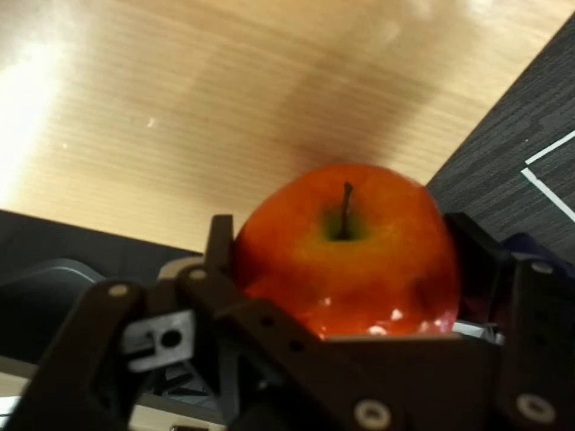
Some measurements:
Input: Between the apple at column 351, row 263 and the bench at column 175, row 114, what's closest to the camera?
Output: the apple
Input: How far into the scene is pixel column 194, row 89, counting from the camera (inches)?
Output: about 6.3 inches
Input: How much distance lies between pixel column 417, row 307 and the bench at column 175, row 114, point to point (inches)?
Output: about 4.4 inches
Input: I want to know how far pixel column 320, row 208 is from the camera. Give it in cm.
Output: about 14.1 centimeters
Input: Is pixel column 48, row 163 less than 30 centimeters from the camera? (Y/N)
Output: Y
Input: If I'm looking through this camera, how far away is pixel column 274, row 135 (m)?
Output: about 0.177 meters
